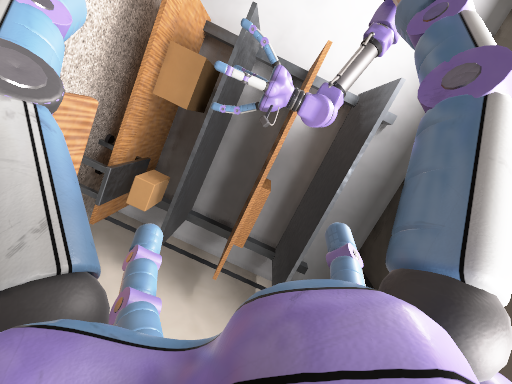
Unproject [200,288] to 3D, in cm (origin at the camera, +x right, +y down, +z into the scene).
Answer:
(-57.7, 100.4, 277.1)

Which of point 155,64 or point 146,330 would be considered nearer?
point 146,330

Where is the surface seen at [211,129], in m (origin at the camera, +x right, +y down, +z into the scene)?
(-0.387, -0.544, 2.317)

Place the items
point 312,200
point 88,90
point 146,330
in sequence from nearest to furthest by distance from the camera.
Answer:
point 146,330
point 88,90
point 312,200

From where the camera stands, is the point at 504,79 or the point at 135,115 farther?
the point at 135,115

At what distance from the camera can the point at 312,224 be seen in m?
2.381

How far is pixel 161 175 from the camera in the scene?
245.3 centimetres

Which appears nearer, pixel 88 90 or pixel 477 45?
pixel 477 45

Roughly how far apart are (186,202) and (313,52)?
82.05 inches

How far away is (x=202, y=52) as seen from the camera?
114.54 inches

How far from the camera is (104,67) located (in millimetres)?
2188

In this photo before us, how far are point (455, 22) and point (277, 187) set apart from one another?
3137 mm

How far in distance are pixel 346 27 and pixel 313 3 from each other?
0.418 metres

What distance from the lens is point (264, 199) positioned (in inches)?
99.41

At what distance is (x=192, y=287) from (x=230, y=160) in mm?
1466

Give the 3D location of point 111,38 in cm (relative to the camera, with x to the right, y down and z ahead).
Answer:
(-114.8, -121.9, 211.5)

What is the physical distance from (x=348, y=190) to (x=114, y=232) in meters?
2.735

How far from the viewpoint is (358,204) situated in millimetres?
3206

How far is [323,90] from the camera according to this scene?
0.722m

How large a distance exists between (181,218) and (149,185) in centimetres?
79.9

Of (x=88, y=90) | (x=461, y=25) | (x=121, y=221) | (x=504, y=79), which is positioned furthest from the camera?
(x=121, y=221)

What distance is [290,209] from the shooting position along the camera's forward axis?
10.732 ft

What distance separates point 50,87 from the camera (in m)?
0.072
